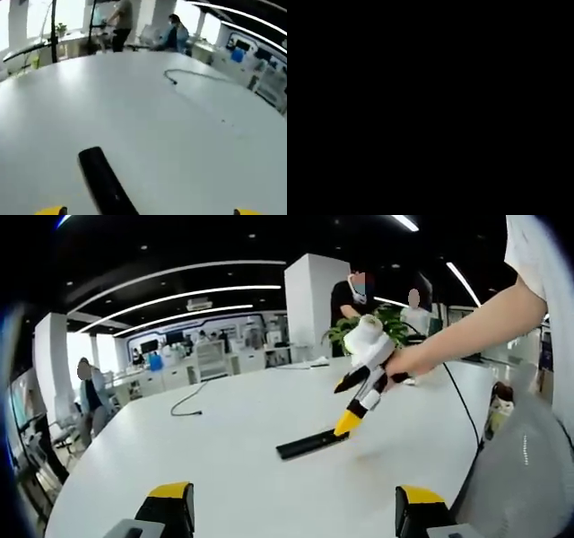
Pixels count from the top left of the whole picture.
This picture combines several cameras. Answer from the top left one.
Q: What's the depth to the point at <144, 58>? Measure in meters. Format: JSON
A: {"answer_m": 0.739}
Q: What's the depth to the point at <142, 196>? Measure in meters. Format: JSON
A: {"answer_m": 0.157}
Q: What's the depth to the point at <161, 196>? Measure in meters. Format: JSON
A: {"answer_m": 0.159}
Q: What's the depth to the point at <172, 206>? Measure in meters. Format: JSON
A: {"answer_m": 0.148}
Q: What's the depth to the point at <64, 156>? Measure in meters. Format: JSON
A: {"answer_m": 0.191}
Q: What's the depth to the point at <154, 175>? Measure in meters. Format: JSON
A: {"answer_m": 0.186}
